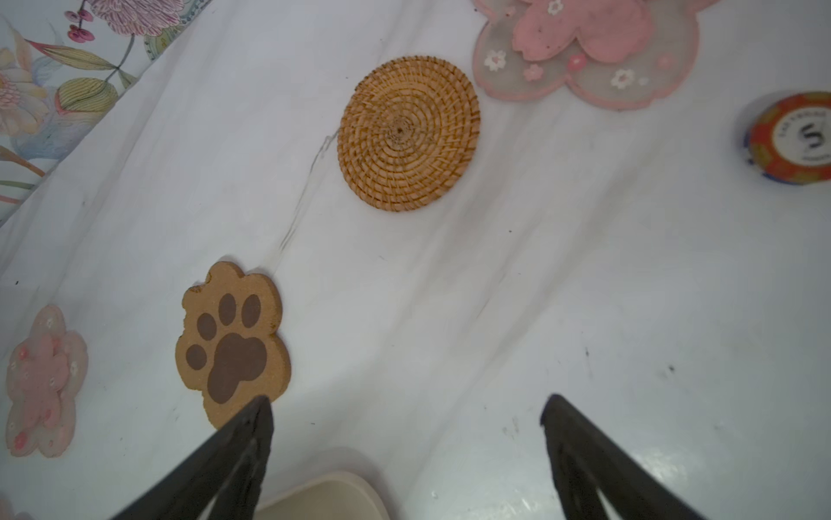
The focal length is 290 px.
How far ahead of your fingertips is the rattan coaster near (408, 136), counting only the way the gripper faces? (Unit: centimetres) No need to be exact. Still 16cm.
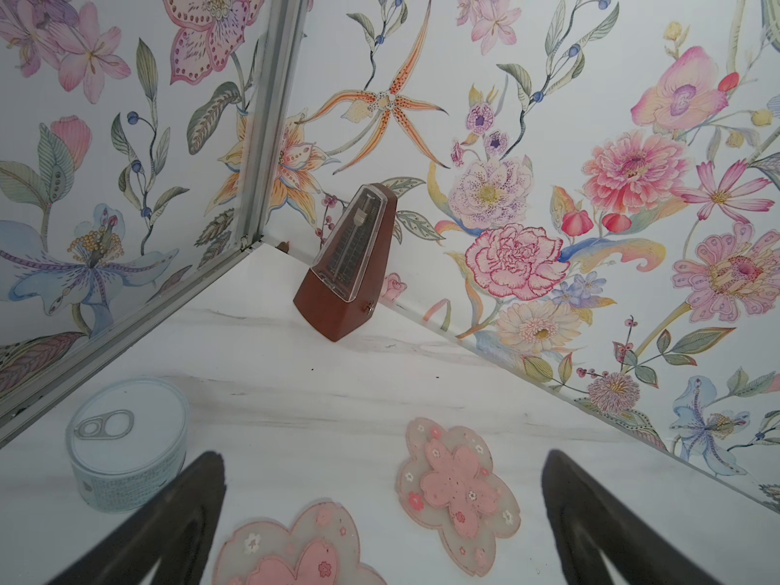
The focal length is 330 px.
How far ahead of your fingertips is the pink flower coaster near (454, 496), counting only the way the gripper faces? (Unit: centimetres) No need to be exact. Still 17cm.
